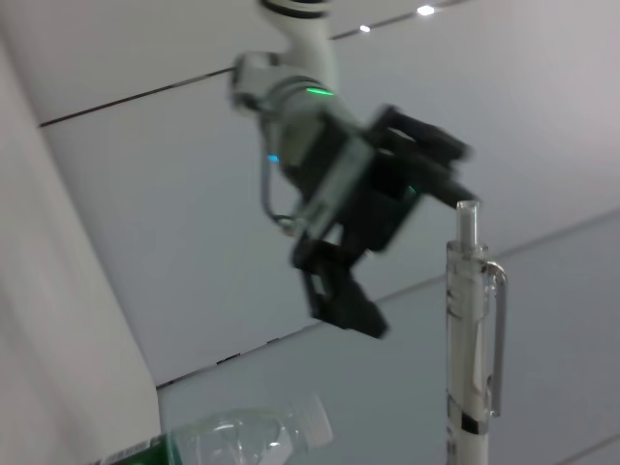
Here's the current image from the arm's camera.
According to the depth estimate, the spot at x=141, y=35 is 718 millimeters from the camera.
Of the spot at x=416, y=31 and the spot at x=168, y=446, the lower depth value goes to the spot at x=168, y=446.
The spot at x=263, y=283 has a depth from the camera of 878 millimeters.
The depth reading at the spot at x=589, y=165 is 968 millimeters.
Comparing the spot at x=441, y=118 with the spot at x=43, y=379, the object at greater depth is the spot at x=441, y=118.
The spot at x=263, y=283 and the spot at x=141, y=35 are 377 millimeters apart.
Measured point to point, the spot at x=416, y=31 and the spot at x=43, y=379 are 643 millimeters apart.
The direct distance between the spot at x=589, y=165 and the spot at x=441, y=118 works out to 285 millimeters.
